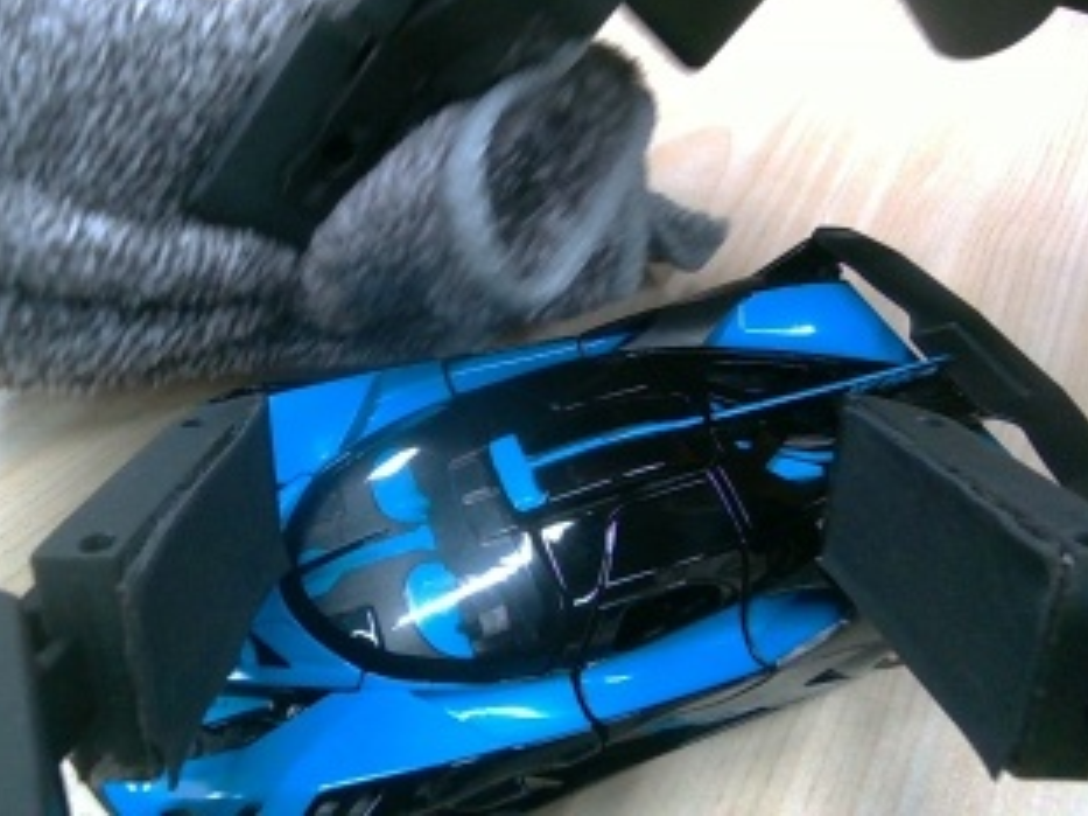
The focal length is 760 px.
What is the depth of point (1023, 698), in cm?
6.4
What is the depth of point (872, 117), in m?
0.24
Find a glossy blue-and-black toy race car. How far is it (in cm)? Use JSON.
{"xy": [557, 600], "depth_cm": 9.8}
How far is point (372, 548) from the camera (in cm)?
10.6
